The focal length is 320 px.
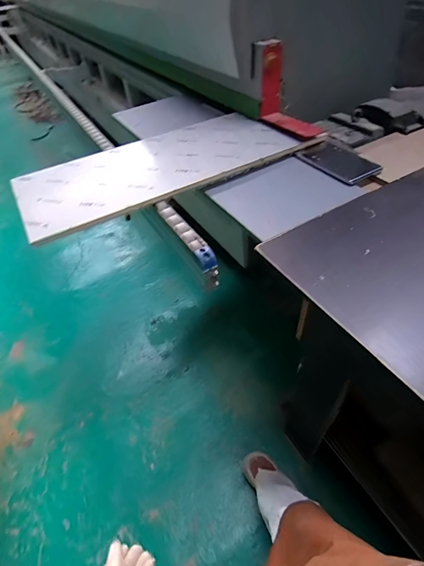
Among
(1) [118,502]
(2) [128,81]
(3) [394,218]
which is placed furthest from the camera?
(2) [128,81]

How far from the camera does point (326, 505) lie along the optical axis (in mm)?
1139

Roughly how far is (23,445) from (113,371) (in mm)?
445

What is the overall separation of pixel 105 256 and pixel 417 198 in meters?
1.831

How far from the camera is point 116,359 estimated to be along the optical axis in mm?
1600

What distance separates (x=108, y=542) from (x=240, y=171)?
4.339ft

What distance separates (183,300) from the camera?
185.5 centimetres

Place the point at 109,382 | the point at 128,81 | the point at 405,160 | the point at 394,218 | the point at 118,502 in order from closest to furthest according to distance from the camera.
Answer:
the point at 394,218 → the point at 405,160 → the point at 118,502 → the point at 109,382 → the point at 128,81

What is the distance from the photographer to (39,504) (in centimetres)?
119.5

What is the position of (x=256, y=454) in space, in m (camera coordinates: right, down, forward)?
(0.168, 0.642, 1.209)

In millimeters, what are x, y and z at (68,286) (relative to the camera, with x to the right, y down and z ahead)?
(-912, 19, 2046)

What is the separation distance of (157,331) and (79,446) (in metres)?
0.633

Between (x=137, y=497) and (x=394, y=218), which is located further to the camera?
(x=137, y=497)

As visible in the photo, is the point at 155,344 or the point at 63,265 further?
the point at 63,265

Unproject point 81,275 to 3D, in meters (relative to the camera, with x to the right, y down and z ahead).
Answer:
(-0.847, -0.052, 2.094)

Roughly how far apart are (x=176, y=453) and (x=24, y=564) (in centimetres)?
58.9

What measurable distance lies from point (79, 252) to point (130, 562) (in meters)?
1.918

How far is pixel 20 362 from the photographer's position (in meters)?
1.686

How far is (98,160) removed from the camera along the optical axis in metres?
1.076

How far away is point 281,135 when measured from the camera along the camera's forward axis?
1.105m

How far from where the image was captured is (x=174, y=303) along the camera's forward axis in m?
1.840

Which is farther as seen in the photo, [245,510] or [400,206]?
[245,510]

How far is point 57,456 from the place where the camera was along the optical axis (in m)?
1.304
